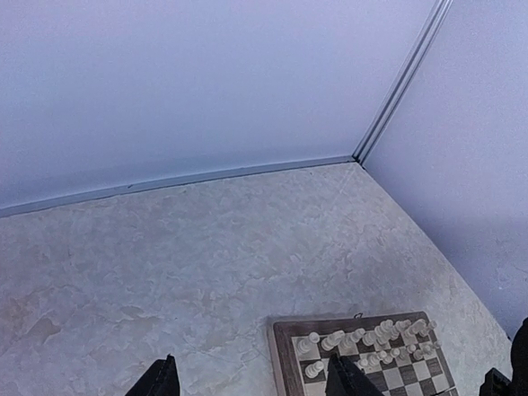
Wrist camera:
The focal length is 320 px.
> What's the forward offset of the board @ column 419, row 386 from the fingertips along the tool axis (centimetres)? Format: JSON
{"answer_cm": 15.4}
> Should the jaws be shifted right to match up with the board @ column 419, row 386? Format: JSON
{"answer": true}
